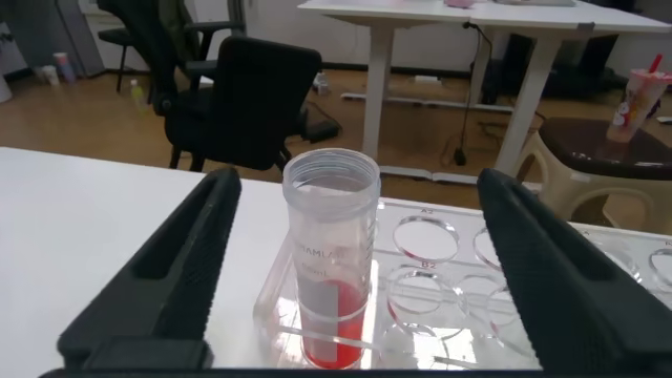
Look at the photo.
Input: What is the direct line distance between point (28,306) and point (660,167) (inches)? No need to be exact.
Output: ~46 inches
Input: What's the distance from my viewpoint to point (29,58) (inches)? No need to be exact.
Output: ~106 inches
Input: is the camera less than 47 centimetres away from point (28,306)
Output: Yes
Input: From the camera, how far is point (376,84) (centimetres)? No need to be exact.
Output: ~136 centimetres
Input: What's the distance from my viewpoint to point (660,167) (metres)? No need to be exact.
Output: ~0.82 metres
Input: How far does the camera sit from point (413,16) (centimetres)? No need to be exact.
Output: ~114 centimetres
